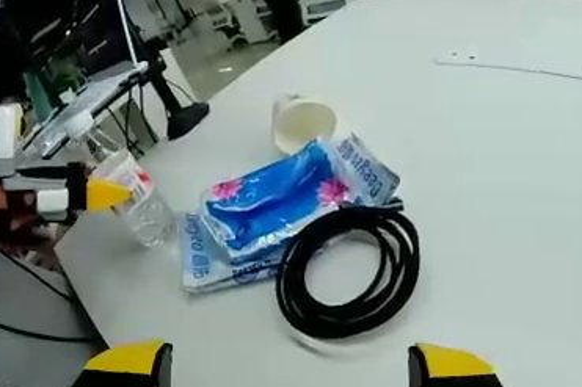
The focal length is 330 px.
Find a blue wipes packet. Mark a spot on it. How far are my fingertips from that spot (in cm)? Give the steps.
Where the fingertips would meet: pixel (308, 324), depth ≈ 12.8 cm
Blue wipes packet: pixel (253, 212), depth ≈ 30.6 cm
Forward = object depth - fingertip depth = 30.6 - 12.8 = 17.8 cm
Right of the fingertips ≈ -3.7 cm
Down from the fingertips ≈ -3.4 cm
Straight-line distance = sqrt(forward^2 + right^2 + down^2) = sqrt(17.8^2 + (-3.7)^2 + (-3.4)^2) = 18.5 cm
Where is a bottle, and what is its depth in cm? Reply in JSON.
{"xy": [148, 215], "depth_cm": 33.8}
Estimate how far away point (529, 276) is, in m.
0.18
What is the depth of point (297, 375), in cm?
20.1
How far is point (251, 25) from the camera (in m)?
3.66
